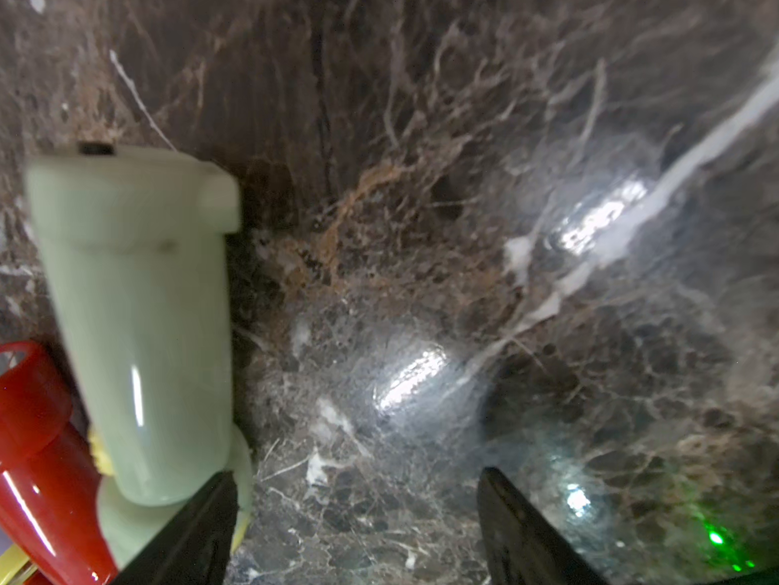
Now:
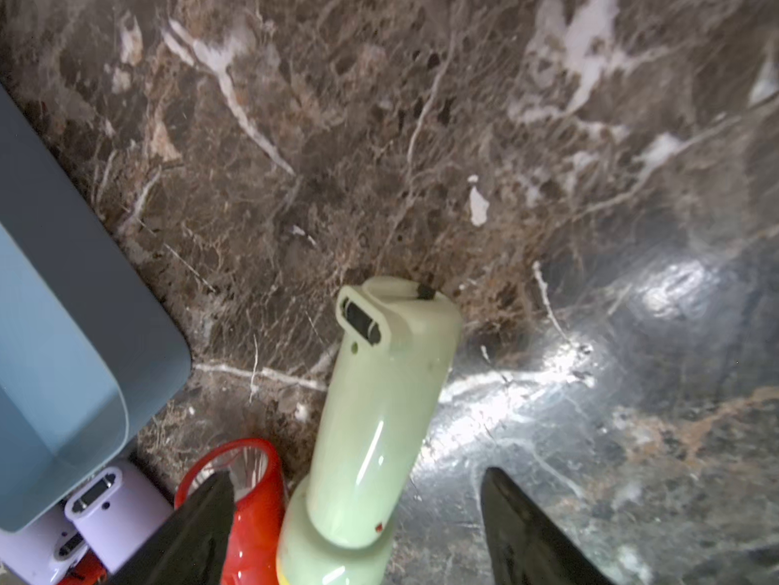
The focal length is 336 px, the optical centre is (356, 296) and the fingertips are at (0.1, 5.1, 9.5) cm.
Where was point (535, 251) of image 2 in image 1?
[104, 36]
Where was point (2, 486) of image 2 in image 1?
out of view
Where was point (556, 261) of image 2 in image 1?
[128, 45]
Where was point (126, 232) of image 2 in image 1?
out of view
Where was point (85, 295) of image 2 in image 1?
out of view
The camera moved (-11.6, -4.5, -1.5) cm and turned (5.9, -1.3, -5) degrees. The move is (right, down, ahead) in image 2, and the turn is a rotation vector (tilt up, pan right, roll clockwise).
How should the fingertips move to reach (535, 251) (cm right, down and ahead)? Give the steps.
Match in image 1: (104, 36)
Lens distortion: small
Corrected for the turn = (104, 36) rotated by (-5.9, 1.3, 5) degrees = (153, 72)
Parallax in x = 153 − 535 = -382 px
Pixels from centre = 153 − 356 = -203 px
Depth = (focal length × move right − pixels from centre × move ahead) ÷ parallax = (336 × (-11.6) − (-203) × (-1.5)) ÷ (-382) = (-3897.6 − 304.5) ÷ (-382) = -4202.1 ÷ (-382) = 11.0 cm
Right of the camera = (x − centre x) × depth ÷ focal length = (535 − 356) × 11.0 ÷ 336 = 5.9 cm
Down from the camera = (y − centre y) × depth ÷ focal length = (251 − 296) × 11.0 ÷ 336 = -1.5 cm
Offset = (right, down, depth) − fingertips = (5.9, -1.5, 11.0) − (0.1, 5.1, 9.5) = (5.8, -6.6, 1.5) cm
Between the fingers? no
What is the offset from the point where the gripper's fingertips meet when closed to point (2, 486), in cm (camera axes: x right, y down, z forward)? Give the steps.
Match in image 1: out of view, so can't triangulate
Estimated depth ≈ 21.0 cm
Right of the camera ≈ -22.2 cm
Down from the camera ≈ 11.1 cm
Offset = (right, down, depth) − fingertips = (-22.2, 11.1, 21.0) − (0.1, 5.1, 9.5) = (-22.3, 6.0, 11.5) cm
Between the fingers? no
